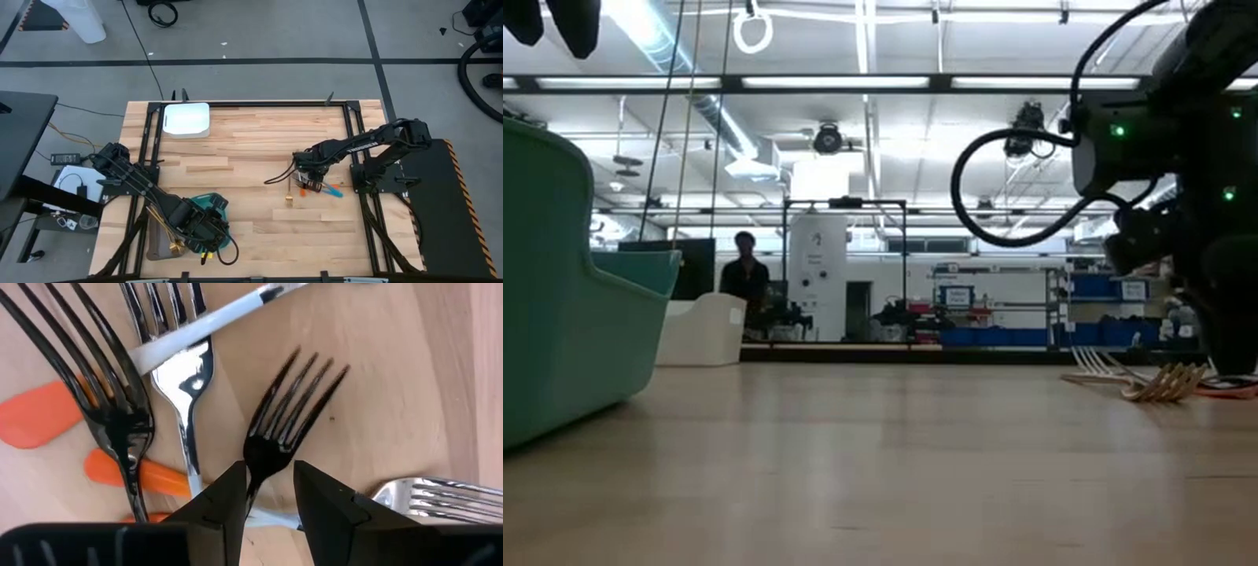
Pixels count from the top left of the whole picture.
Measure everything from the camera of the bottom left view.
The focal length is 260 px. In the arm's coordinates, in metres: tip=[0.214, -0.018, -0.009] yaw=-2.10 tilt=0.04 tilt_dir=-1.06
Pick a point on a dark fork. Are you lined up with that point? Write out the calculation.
Dark fork: pixel (270, 451)
Where the gripper would land: (274, 469)
Gap right in the picture ~ -0.002 m
Gap up in the picture ~ 0.008 m
Picture right, in the arm's axes = (cos(yaw), sin(yaw)) = (cos(-2.10), sin(-2.10)) = (-0.505, -0.863)
Picture up, in the arm's axes = (-sin(yaw), cos(yaw)) = (0.863, -0.505)
Move = gap right * picture right + gap up * picture up = -0.002 * (-0.505, -0.863) + 0.008 * (0.863, -0.505) = (0.008, -0.002) m
Target = tip + move = (0.214, -0.018) + (0.008, -0.002) = (0.222, -0.020) m
Length of the move = sqrt(0.008**2 + (-0.002)**2) = 0.008 m
Lined up (within 0.02 m)? 0.008 < 0.02, so yes
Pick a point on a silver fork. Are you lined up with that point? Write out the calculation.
Silver fork: pixel (182, 369)
Where the gripper would land: (274, 469)
Gap right in the picture ~ -0.035 m
Gap up in the picture ~ 0.042 m
Picture right, in the arm's axes = (cos(yaw), sin(yaw)) = (cos(-2.10), sin(-2.10)) = (-0.505, -0.863)
Picture up, in the arm's axes = (-sin(yaw), cos(yaw)) = (0.863, -0.505)
Move = gap right * picture right + gap up * picture up = -0.035 * (-0.505, -0.863) + 0.042 * (0.863, -0.505) = (0.054, 0.009) m
Target = tip + move = (0.214, -0.018) + (0.054, 0.009) = (0.268, -0.009) m
Length of the move = sqrt(0.054**2 + 0.009**2) = 0.055 m
Lined up (within 0.02 m)? 0.055 >= 0.02, so no
